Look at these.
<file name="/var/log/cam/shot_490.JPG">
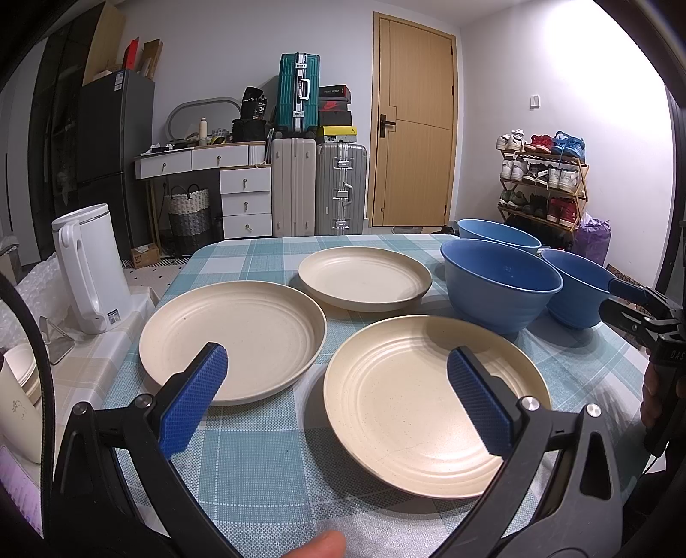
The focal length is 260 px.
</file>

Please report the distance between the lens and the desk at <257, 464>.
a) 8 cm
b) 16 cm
b
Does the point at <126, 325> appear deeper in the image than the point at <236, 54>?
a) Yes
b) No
b
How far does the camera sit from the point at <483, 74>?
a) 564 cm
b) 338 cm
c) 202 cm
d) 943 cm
c
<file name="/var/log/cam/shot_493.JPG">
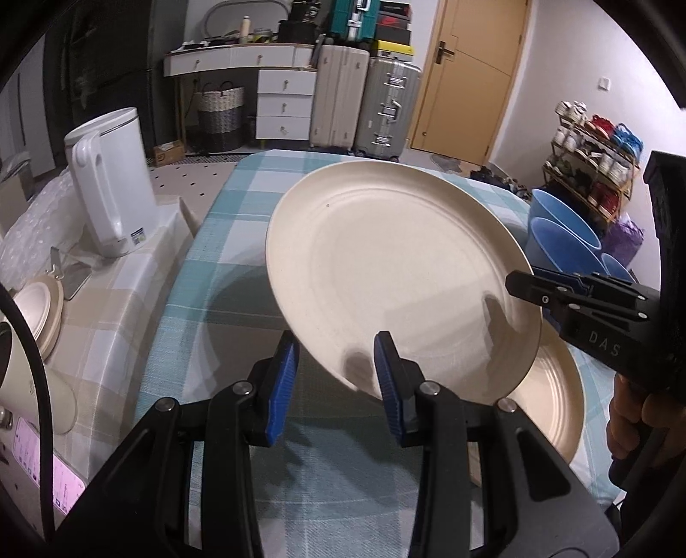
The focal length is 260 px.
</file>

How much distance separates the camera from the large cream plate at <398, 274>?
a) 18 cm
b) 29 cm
a
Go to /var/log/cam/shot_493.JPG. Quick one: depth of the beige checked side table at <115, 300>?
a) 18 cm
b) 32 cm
b
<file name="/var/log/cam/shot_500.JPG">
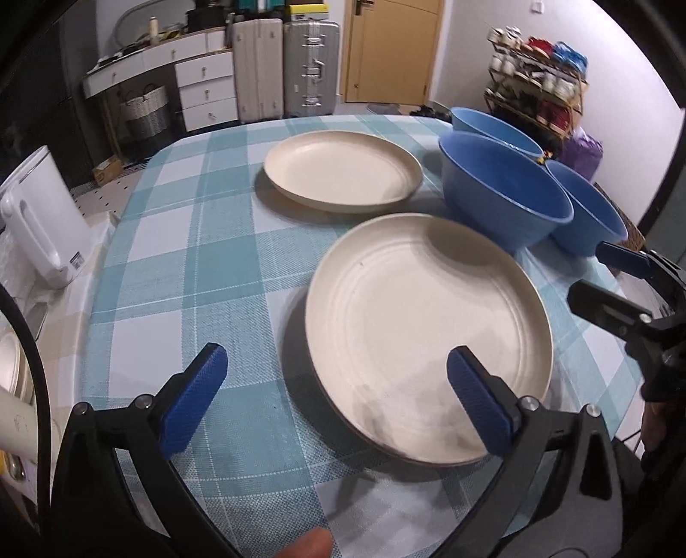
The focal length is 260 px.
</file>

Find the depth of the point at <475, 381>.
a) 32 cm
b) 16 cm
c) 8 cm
c
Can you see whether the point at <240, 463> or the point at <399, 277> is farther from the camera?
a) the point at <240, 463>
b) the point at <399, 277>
b
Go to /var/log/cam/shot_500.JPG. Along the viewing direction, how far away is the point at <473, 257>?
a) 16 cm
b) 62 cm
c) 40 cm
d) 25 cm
d
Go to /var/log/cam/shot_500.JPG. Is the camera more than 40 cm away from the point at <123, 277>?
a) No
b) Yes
a
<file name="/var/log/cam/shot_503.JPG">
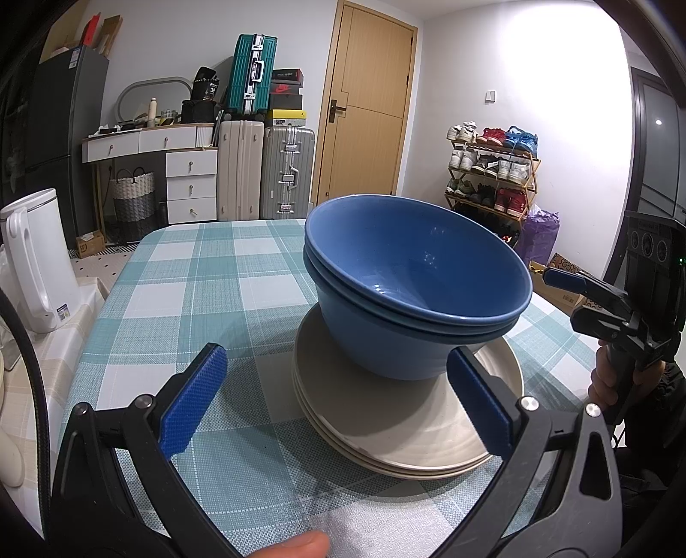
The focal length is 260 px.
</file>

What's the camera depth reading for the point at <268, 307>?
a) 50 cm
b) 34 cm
b
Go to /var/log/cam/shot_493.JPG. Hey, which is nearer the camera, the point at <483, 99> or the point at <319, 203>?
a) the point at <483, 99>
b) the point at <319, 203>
b
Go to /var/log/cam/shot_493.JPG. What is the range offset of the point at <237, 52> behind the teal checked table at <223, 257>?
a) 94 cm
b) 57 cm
a
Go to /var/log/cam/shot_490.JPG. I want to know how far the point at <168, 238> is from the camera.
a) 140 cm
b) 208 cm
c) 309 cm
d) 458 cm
b
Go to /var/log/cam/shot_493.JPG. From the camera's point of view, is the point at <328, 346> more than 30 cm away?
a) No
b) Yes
a
